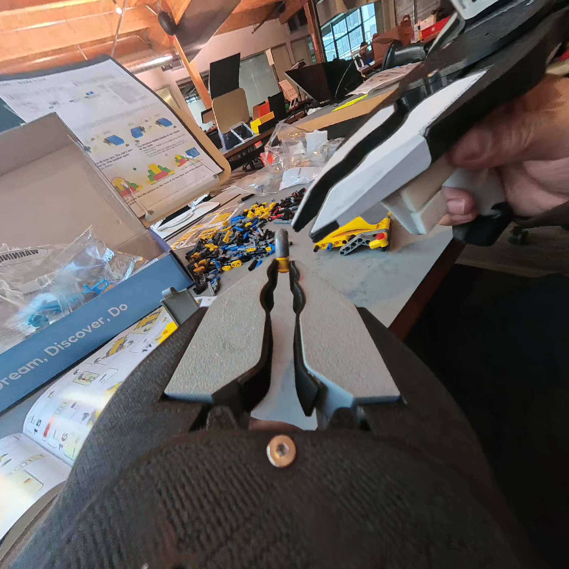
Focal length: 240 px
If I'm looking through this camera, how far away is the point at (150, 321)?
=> Roughly 30.5 centimetres.
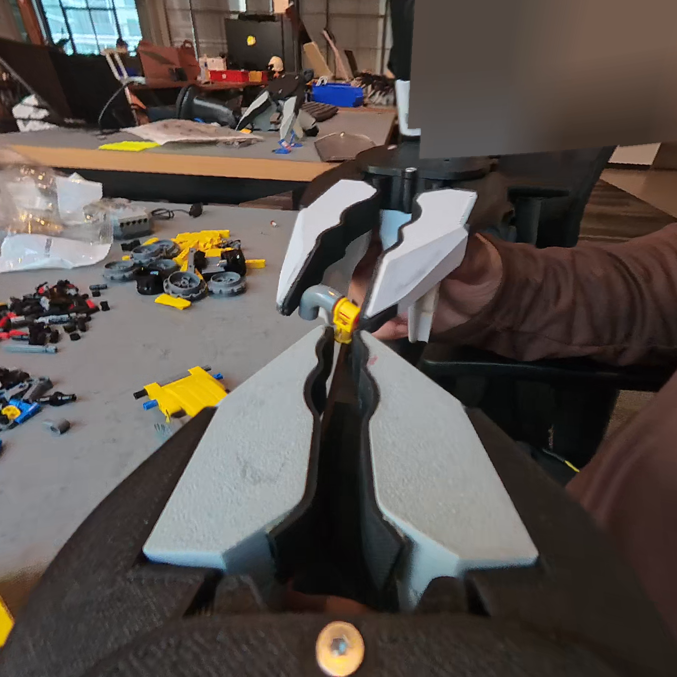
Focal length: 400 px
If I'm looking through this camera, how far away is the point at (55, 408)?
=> Roughly 27.3 centimetres.
